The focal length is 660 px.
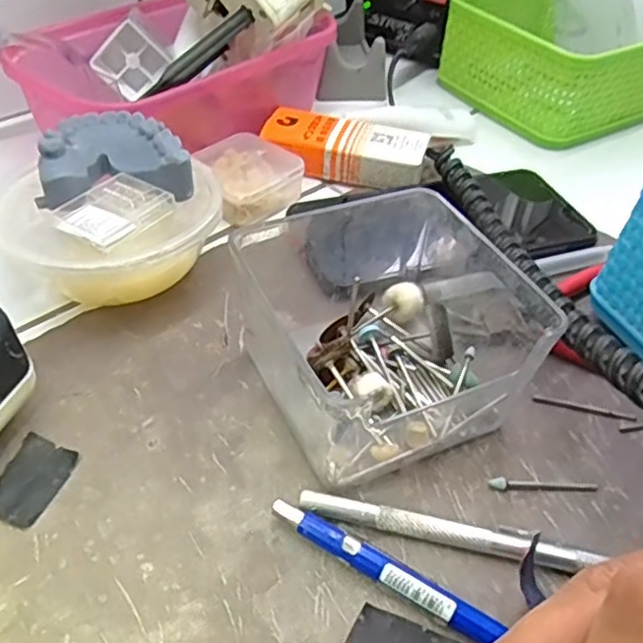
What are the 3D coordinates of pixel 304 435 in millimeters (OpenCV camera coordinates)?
(-7, 45, 257)

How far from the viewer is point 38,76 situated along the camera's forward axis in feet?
1.237

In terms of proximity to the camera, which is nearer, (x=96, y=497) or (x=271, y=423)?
(x=96, y=497)

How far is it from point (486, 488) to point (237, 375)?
112 mm

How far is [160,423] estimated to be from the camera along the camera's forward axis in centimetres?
26.3

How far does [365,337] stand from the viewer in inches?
11.21

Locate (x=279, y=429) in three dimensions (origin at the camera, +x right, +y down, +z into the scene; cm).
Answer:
(-1.7, 4.3, 26.3)

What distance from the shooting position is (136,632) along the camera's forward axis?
0.206 metres

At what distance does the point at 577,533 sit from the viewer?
0.783 feet

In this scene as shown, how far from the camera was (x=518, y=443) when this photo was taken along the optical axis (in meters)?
0.266

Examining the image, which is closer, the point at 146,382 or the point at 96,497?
the point at 96,497

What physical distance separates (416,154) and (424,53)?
0.177 metres

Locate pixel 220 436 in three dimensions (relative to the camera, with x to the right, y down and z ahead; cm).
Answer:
(-4.0, 4.6, 26.0)

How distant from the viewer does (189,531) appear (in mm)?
231

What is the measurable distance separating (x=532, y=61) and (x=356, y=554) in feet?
1.149

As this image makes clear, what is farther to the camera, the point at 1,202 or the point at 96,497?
the point at 1,202

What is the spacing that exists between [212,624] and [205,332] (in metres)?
0.131

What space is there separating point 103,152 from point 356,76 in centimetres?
22.7

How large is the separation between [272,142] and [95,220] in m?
0.139

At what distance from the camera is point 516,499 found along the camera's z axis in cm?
24.8

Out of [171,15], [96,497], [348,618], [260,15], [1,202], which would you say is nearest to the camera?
[348,618]

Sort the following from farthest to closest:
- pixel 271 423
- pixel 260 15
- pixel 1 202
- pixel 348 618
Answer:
pixel 260 15
pixel 1 202
pixel 271 423
pixel 348 618

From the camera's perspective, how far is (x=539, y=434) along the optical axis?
27.1 cm
